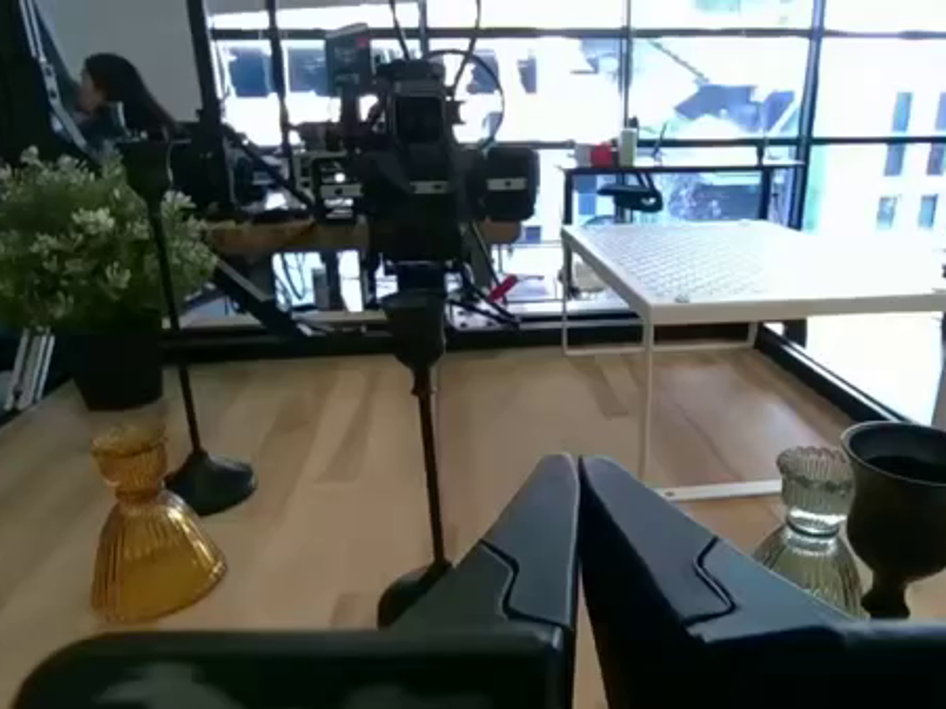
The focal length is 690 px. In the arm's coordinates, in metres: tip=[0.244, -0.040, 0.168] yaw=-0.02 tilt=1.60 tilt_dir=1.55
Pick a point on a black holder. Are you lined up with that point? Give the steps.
Black holder: at (213, 482)
Going straight down, the gripper lands: below the picture
Gap right in the picture ~ -0.225 m
Gap up in the picture ~ 0.314 m
Picture right, in the arm's axes = (cos(yaw), sin(yaw)) = (cos(-0.02), sin(-0.02)) = (1.000, -0.020)
Picture up, in the arm's axes = (-sin(yaw), cos(yaw)) = (0.020, 1.000)
Move = gap right * picture right + gap up * picture up = -0.225 * (1.000, -0.020) + 0.314 * (0.020, 1.000) = (-0.219, 0.319) m
Target = tip + move = (0.244, -0.040) + (-0.219, 0.319) = (0.025, 0.279) m
Distance to move = sqrt((-0.219)**2 + 0.319**2) = 0.387 m
Lined up (within 0.02 m)? 0.387 >= 0.02, so no
